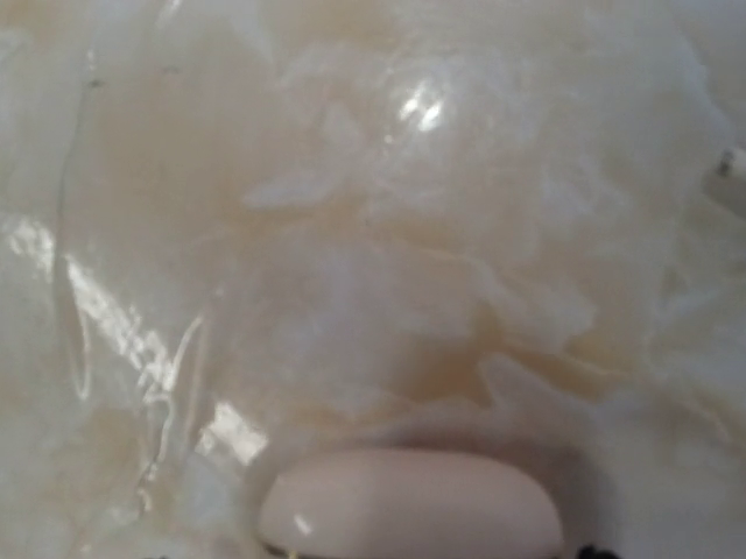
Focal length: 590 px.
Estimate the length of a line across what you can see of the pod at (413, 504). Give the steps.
Physical span ~ 4.9 cm
Edge pixels: (264, 504), (553, 504)
Span in the image = 553 - 264 = 289 px
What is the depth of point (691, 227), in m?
0.104
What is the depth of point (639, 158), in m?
0.105
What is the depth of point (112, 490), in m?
0.121
